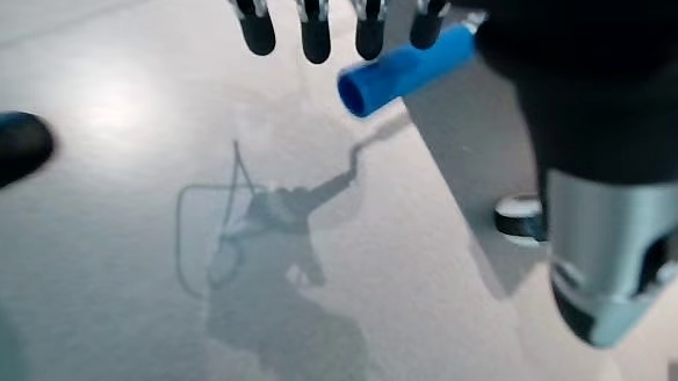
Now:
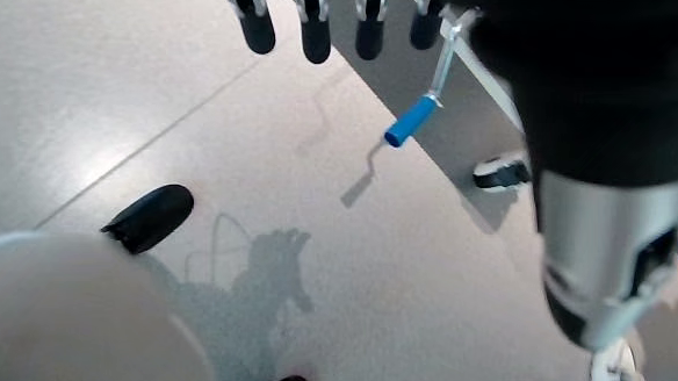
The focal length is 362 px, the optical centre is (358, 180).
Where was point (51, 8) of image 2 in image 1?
out of view
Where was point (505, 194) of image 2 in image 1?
[533, 250]
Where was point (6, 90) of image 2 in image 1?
out of view
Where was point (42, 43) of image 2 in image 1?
out of view
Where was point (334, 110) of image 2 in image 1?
[322, 80]
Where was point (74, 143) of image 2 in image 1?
out of view
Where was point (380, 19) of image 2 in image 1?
on the gripper
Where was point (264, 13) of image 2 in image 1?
on the gripper
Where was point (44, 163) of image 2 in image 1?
out of view
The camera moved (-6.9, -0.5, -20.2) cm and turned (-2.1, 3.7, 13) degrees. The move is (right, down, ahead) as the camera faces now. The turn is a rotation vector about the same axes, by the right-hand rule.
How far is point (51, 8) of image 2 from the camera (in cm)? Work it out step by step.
Same point in image 1: out of view, so can't triangulate
Depth ≈ 55.8 cm
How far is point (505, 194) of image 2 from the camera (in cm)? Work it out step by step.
Same point in image 1: (533, 250)
Lens distortion: small
Corrected for the turn = (533, 250) rotated by (2.1, -3.7, -13) degrees = (514, 198)
Parallax in x = 514 - 505 = 9 px, too small to triangulate
Depth ≈ 80.7 cm
